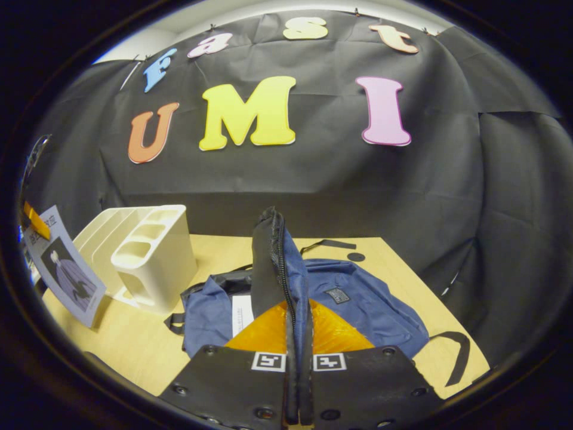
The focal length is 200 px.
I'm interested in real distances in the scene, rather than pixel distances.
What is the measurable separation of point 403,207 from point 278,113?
0.543 meters

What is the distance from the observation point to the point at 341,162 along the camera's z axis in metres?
0.562

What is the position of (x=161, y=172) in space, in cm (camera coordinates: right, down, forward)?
(-51.7, -21.3, 67.4)

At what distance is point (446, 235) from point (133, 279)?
2.934 ft

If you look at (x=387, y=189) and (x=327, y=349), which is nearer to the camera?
(x=327, y=349)

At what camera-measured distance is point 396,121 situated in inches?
18.45

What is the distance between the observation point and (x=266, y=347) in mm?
73

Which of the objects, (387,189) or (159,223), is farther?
(387,189)

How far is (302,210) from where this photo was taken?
63.7cm

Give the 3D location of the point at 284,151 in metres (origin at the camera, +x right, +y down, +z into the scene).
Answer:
(-0.008, -0.230, 0.593)

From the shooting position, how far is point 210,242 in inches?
26.23

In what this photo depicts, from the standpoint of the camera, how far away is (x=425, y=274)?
0.596 metres

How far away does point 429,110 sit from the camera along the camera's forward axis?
429 mm

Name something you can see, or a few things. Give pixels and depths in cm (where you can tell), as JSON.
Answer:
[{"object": "book", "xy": [65, 275]}, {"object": "schoolbag", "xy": [360, 304], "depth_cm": 28.5}, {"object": "bookshelf", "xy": [148, 257], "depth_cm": 25.5}]

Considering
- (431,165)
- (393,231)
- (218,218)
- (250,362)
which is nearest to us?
(250,362)

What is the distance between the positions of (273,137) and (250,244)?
40.5cm

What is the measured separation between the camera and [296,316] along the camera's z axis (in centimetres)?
10.6

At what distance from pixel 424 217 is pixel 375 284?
414 millimetres
